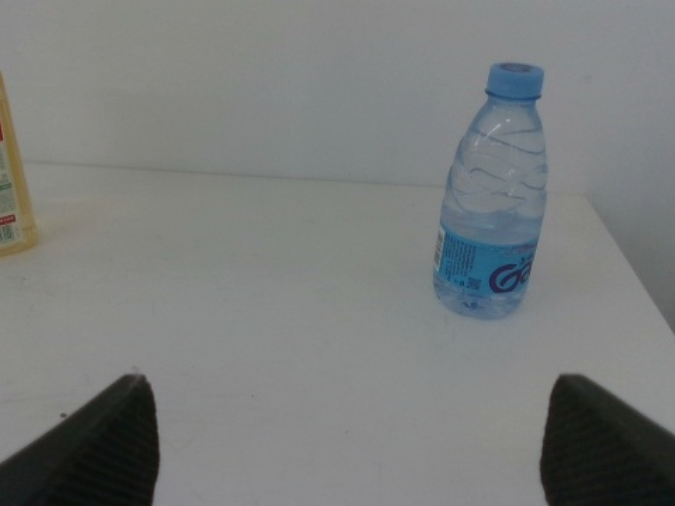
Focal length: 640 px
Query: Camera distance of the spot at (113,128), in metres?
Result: 0.623 metres
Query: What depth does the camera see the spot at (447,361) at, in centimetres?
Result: 39.9 centimetres
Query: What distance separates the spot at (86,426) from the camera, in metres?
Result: 0.092 metres
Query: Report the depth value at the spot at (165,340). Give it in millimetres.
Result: 399 millimetres
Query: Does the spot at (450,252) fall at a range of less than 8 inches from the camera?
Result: No
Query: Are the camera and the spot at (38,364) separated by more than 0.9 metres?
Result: No
